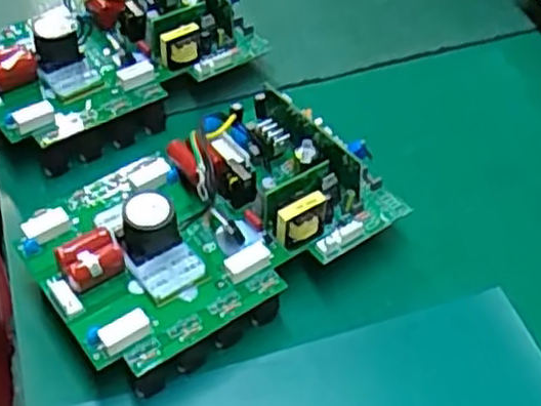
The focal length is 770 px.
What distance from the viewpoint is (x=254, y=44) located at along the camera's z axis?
1.702ft

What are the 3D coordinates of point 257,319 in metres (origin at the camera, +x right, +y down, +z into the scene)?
(-0.007, 0.059, 0.394)

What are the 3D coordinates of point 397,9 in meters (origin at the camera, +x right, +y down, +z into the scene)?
(0.095, -0.145, 0.581)

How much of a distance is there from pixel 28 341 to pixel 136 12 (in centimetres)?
23.8

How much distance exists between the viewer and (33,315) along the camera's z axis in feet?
1.247

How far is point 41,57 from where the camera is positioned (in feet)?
1.540

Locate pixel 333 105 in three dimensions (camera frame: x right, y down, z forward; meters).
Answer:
(0.042, -0.065, 0.516)

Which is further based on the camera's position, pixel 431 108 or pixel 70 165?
pixel 431 108

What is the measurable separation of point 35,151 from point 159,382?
0.164 meters

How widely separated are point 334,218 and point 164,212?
9.1 centimetres

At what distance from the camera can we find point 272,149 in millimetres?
435

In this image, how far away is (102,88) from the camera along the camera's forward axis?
0.471 metres

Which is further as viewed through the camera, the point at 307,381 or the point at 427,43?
the point at 427,43

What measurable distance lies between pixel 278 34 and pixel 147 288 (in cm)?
24.8

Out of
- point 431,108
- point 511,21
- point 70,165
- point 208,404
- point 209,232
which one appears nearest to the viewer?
point 208,404

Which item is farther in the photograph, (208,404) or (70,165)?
(70,165)

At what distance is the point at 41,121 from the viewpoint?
0.443m

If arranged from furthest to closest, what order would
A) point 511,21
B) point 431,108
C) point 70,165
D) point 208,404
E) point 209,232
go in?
1. point 511,21
2. point 431,108
3. point 70,165
4. point 209,232
5. point 208,404

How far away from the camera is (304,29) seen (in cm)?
55.3

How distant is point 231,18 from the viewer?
511 mm

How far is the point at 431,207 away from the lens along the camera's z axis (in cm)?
47.9

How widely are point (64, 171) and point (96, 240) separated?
111 millimetres

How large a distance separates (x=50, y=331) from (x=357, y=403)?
15.3cm
